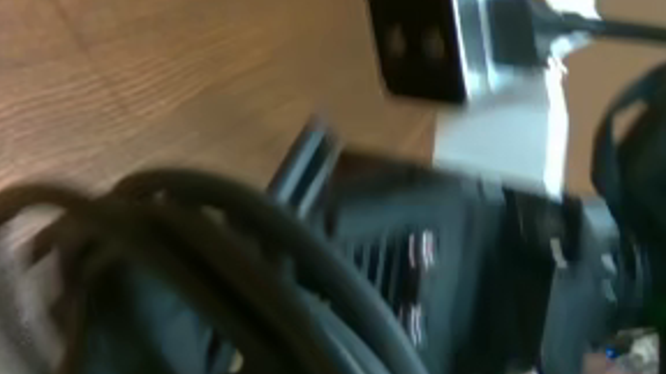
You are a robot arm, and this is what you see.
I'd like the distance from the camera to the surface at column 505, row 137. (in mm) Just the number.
221

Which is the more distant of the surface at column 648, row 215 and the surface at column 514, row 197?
surface at column 648, row 215

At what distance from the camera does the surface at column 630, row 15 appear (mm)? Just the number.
718

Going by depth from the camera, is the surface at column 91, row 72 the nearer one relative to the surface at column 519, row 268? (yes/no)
No.

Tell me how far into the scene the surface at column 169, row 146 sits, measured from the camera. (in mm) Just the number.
404

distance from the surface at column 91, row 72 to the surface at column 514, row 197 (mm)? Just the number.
248

